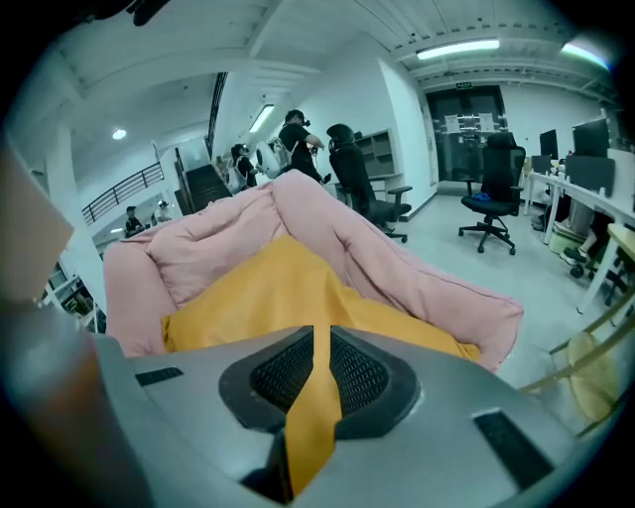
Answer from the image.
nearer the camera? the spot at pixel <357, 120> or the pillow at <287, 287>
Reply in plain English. When the spot at pixel <357, 120> and the pillow at <287, 287> are compared by distance to the camera, the closer is the pillow at <287, 287>.
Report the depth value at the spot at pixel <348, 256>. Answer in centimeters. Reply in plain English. The distance from the camera to the spot at pixel <348, 256> is 36 centimetres.
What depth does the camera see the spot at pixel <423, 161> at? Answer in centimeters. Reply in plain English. The range from the camera to the spot at pixel <423, 161> is 200 centimetres.
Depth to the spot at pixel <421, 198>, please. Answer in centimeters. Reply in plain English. Measured from the camera, the spot at pixel <421, 198> is 213 centimetres away.
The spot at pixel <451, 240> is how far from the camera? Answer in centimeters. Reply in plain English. The distance from the camera to the spot at pixel <451, 240> is 126 centimetres.
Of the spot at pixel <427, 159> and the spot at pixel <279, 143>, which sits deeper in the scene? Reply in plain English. Between the spot at pixel <427, 159> and the spot at pixel <279, 143>, the object deeper in the scene is the spot at pixel <427, 159>.
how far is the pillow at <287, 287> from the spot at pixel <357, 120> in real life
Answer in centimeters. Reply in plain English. Measured in 3D, the distance from the spot at pixel <357, 120> to the pillow at <287, 287> is 244 centimetres.
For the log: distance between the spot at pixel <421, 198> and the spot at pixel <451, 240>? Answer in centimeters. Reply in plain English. The vector from the spot at pixel <421, 198> to the spot at pixel <451, 240> has a length of 119 centimetres.
